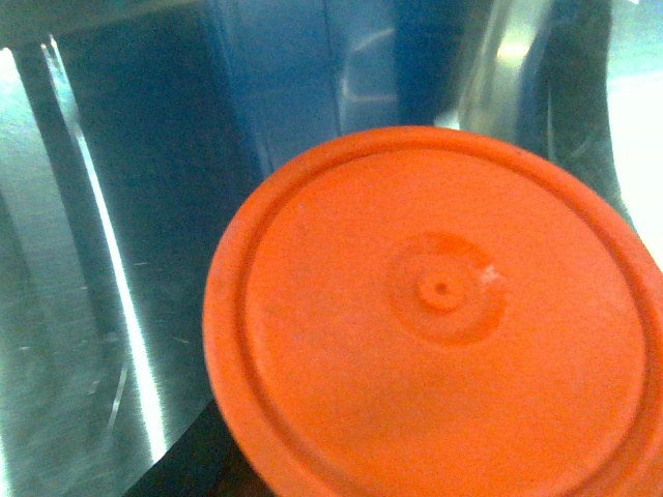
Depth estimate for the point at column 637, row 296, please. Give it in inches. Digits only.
2.4
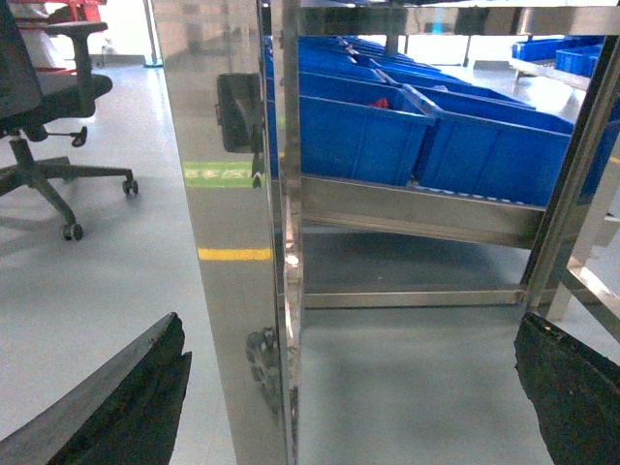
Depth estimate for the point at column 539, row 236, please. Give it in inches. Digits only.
34.3
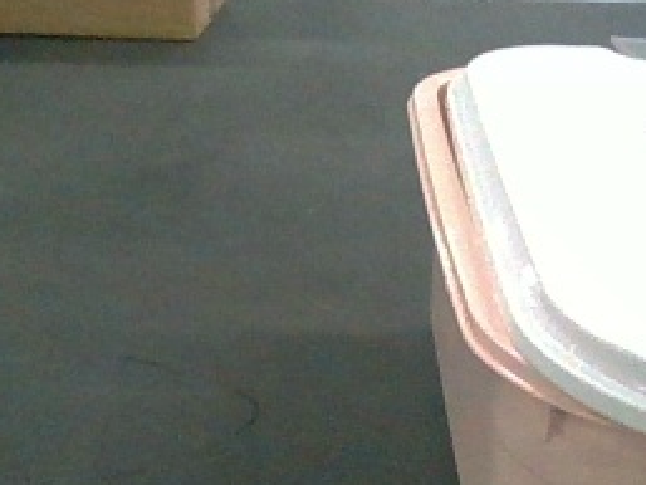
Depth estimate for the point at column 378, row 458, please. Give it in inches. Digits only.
18.9
